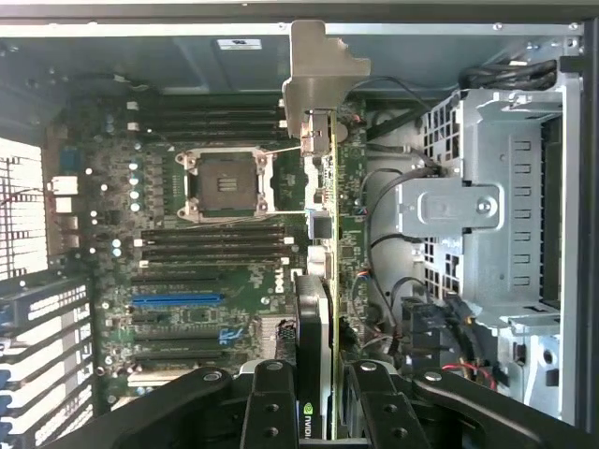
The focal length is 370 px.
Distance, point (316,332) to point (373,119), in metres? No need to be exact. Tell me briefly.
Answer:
0.31 m or so.
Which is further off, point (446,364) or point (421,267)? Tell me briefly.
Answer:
It would be point (421,267).
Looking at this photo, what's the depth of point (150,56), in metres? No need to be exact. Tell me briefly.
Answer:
0.28 m.
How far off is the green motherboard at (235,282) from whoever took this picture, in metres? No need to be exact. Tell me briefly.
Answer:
Roughly 0.38 m.
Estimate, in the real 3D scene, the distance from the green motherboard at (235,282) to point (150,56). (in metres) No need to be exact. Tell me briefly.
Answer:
Close to 0.22 m.
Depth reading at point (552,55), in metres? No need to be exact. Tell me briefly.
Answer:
Estimated at 0.27 m.
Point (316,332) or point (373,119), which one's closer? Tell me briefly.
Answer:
Point (316,332) is closer to the camera.
